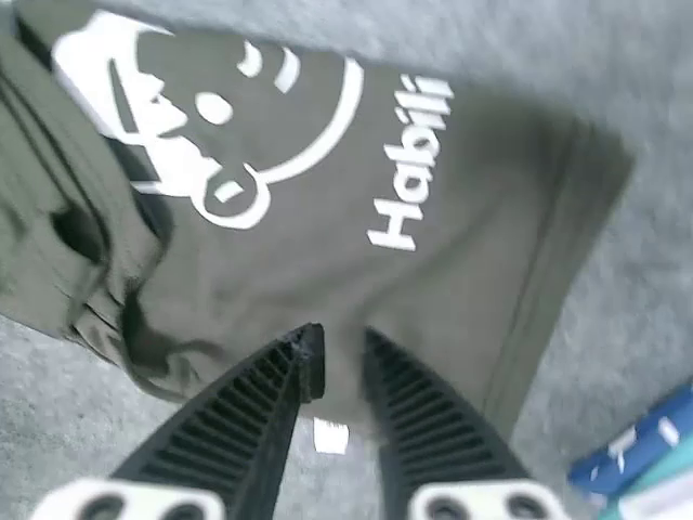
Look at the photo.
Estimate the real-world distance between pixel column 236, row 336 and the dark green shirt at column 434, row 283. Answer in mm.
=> About 92 millimetres.
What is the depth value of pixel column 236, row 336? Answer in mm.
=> It's roughly 221 millimetres from the lens.
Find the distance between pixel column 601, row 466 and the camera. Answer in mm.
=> Depth: 230 millimetres.
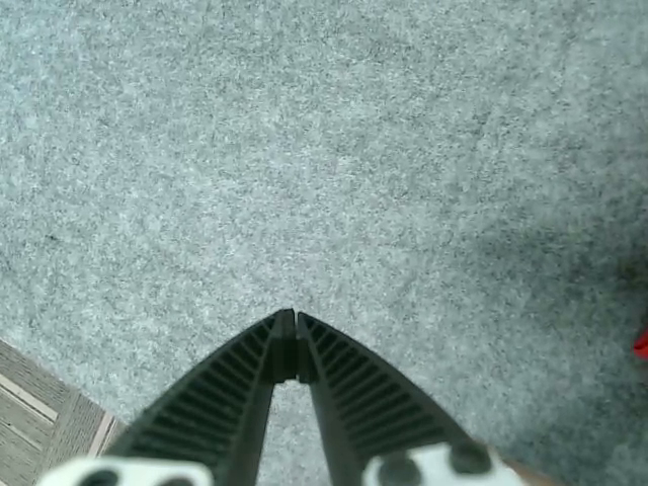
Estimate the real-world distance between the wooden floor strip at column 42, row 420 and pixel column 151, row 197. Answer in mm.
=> About 1090 millimetres.
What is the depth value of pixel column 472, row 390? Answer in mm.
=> It's roughly 224 millimetres from the lens.
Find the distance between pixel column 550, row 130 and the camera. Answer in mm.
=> Depth: 222 millimetres.
